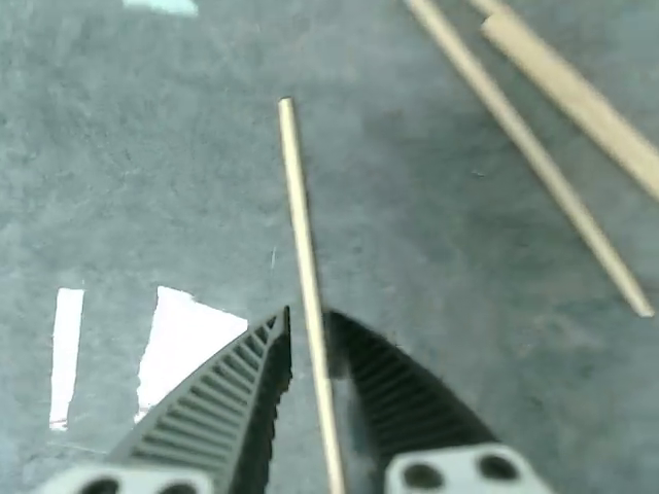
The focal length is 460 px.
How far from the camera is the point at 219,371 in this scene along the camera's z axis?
0.102 metres

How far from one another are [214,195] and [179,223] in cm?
2.0

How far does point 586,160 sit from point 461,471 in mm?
173

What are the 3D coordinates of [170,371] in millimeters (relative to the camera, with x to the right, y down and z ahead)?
(-72, 56, 212)

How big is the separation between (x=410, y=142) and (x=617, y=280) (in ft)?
0.361

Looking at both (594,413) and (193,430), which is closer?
(193,430)

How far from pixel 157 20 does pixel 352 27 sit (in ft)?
0.267

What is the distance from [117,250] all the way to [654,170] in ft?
0.769

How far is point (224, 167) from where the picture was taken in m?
0.201

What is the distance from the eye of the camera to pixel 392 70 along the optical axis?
0.643 ft

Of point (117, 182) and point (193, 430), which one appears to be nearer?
point (193, 430)

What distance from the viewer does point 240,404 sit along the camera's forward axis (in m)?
0.092

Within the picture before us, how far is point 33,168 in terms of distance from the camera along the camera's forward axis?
7.92 inches

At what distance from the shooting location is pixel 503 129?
0.198 m

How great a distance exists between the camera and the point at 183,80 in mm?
196

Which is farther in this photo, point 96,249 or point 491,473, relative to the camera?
point 96,249

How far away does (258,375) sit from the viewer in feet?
0.330

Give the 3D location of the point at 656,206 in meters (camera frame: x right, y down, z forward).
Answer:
(0.143, -0.018, 0.202)

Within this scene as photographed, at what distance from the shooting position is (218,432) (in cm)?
8.5

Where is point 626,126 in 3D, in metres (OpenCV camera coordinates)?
(0.125, -0.051, 0.196)

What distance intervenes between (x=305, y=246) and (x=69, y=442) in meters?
0.144
